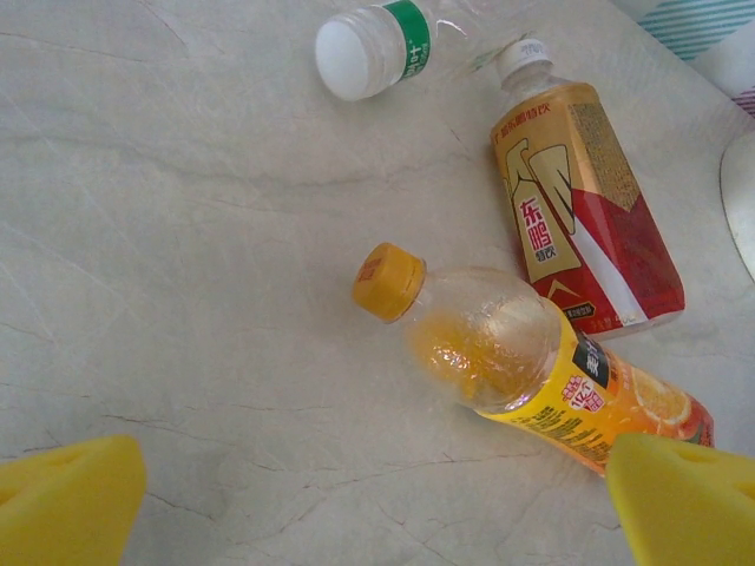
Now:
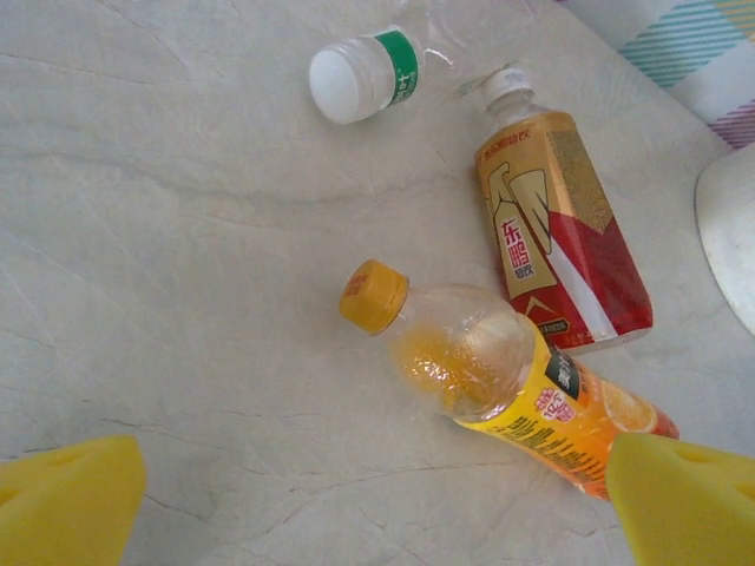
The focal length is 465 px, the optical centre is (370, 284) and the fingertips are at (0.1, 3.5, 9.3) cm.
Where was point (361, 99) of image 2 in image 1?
[371, 74]
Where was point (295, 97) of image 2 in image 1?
[301, 73]
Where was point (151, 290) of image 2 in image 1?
[154, 279]
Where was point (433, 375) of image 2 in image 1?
[453, 364]
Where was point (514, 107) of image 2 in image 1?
[533, 80]
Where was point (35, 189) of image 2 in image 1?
[29, 174]
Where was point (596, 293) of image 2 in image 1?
[623, 274]
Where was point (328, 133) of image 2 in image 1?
[336, 111]
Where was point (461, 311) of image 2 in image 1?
[482, 296]
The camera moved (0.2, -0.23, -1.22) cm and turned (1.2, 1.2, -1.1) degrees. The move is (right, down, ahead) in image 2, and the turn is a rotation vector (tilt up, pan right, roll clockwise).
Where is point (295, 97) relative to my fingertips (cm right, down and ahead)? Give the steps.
Match in image 1: (301, 73)
Lens distortion: small
Without the rotation = (301, 73) rotated by (-1.2, -1.2, 1.1) degrees = (296, 83)
Parallax in y = 83 − 97 = -14 px
Pixels from centre = 83 − 284 = -201 px
Depth = (focal length × move down − pixels from centre × move ahead) ÷ parallax = (465 × (-0.23) − (-201) × (-1.22)) ÷ (-14) = (-106.95 − 245.22) ÷ (-14) = -352.17 ÷ (-14) = 25.2 cm
Right of the camera = (x − centre x) × depth ÷ focal length = (295 − 370) × 25.2 ÷ 465 = -4.1 cm
Down from the camera = (y − centre y) × depth ÷ focal length = (97 − 284) × 25.2 ÷ 465 = -10.1 cm
From the fingertips = (right, down, depth) − fingertips = (-4.1, -10.1, 25.2) − (0.1, 3.5, 9.3) = (-4.2, -13.6, 15.9) cm
Would the fingertips close on that exact spot? no
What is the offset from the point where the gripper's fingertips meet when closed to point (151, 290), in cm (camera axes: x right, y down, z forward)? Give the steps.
Match in image 1: (154, 279)
Lens distortion: small
Without the rotation = (154, 279) rotated by (-1.2, -1.2, 1.1) degrees = (142, 284)
Parallax in x = 142 − 151 = -9 px, too small to triangulate
Estimated depth ≈ 19.5 cm
Right of the camera = (x − centre x) × depth ÷ focal length = (151 − 370) × 19.5 ÷ 465 = -9.2 cm
Down from the camera = (y − centre y) × depth ÷ focal length = (290 − 284) × 19.5 ÷ 465 = 0.3 cm
From the fingertips = (right, down, depth) − fingertips = (-9.2, 0.3, 19.5) − (0.1, 3.5, 9.3) = (-9.3, -3.2, 10.2) cm
Would the fingertips close on that exact spot? no
